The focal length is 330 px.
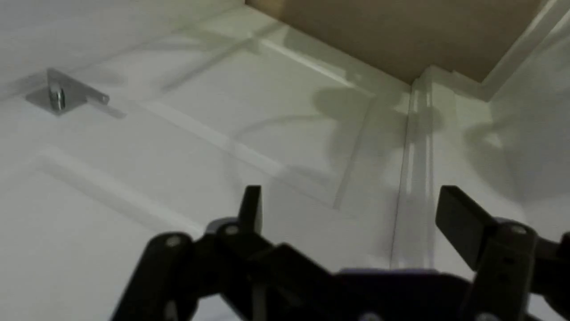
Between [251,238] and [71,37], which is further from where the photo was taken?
[71,37]

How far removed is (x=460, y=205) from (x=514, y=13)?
105.8 centimetres

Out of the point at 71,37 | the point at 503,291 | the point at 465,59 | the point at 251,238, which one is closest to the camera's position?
the point at 503,291

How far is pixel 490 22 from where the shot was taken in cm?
94.9

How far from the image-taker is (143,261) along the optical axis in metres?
0.095

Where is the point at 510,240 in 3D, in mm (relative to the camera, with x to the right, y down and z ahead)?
(74, 26, 108)

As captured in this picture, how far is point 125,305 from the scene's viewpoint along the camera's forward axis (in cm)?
8.1

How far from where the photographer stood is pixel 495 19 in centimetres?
94.2

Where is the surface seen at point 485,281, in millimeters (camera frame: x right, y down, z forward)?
(50, 30, 83)

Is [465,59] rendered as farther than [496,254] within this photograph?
Yes

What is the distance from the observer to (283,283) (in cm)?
8.3

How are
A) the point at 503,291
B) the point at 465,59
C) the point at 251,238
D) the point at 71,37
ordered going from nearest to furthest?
the point at 503,291
the point at 251,238
the point at 71,37
the point at 465,59

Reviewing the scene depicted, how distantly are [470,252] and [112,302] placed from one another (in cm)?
39.3

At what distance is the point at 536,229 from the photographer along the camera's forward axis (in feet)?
1.966

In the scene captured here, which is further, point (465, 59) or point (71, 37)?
point (465, 59)

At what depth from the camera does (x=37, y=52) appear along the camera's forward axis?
1.847 ft

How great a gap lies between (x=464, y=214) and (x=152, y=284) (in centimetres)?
12.1

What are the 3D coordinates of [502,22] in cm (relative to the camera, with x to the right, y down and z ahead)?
(62.0, -40.2, 93.9)

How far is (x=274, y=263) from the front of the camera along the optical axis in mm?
90

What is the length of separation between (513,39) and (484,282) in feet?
3.726

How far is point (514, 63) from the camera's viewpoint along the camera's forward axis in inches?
37.55

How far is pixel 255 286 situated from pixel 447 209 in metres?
0.101

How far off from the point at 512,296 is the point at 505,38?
3.717 ft
